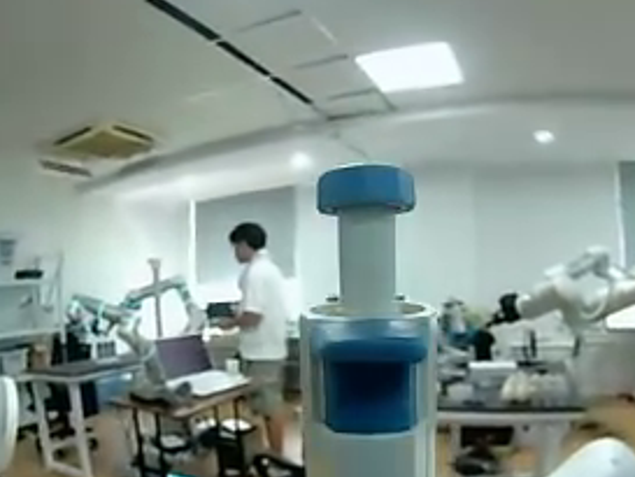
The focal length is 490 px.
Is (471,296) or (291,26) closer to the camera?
(291,26)

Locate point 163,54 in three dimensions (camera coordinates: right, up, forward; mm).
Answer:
(-941, 1146, 2782)

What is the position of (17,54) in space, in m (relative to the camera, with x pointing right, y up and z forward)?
(-1.784, 1.168, 2.412)

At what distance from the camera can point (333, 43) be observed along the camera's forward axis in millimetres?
2806

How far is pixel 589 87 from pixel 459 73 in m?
1.05

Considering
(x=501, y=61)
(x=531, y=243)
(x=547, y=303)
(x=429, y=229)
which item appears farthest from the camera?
(x=429, y=229)

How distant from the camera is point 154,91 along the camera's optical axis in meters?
3.29

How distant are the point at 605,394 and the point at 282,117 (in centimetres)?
403.2

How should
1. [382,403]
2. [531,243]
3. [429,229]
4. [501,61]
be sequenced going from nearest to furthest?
[382,403] → [501,61] → [531,243] → [429,229]

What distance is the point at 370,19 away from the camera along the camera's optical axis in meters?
2.55

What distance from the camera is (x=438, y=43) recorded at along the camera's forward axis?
9.081 feet

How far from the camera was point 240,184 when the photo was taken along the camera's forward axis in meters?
5.75

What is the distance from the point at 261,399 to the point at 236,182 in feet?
10.41

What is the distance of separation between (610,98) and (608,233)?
1.77 m

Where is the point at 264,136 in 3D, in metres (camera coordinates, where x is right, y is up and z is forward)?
(-0.480, 0.917, 4.329)

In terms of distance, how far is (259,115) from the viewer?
3.96m

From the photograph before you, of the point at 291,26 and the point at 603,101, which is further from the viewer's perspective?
the point at 603,101

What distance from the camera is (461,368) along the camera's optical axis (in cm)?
225.7

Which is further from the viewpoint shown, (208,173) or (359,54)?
(208,173)

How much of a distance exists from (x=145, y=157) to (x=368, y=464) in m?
5.12

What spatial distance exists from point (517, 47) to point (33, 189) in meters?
4.66

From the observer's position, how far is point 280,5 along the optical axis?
239.2 centimetres

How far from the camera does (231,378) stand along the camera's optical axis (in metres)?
2.38
